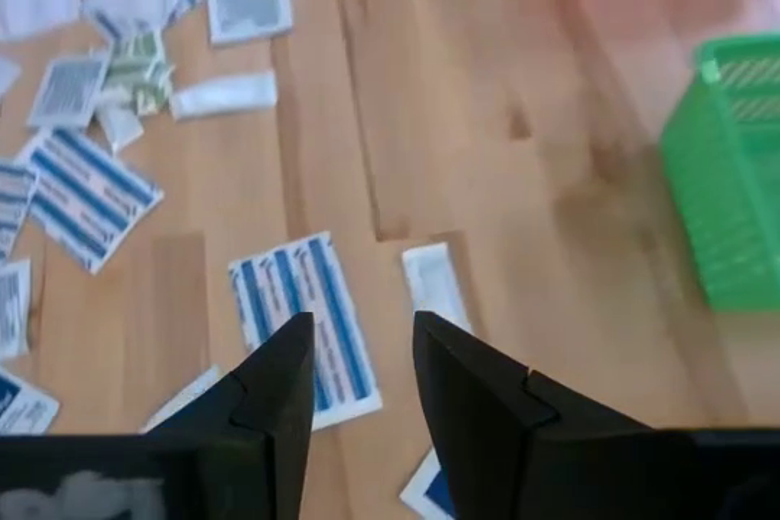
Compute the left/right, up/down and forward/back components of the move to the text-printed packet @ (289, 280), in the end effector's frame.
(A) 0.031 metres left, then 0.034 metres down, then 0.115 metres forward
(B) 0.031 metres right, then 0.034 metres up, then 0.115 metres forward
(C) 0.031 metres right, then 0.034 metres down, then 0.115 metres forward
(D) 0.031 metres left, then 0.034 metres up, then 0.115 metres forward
(A)
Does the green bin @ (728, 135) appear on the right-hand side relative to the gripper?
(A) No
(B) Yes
(B)
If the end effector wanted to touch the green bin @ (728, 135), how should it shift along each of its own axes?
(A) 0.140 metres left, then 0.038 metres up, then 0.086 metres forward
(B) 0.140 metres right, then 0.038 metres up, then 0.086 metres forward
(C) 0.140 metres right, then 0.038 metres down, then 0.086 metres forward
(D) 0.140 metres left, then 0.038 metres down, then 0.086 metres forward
(B)
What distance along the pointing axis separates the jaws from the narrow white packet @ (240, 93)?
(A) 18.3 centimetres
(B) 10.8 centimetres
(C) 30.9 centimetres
(A)
